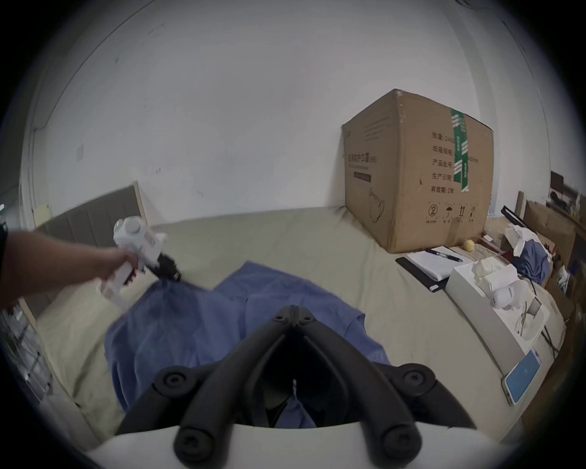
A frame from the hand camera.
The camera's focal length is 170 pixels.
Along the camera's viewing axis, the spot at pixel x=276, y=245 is 59.8 cm out.
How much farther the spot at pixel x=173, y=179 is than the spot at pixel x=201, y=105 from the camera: 18.5 cm.
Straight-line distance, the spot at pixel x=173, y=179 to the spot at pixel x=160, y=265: 92.5 cm.
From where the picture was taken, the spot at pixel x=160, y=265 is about 34.0 cm away.
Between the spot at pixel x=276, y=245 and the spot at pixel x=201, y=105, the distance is 100.7 cm.
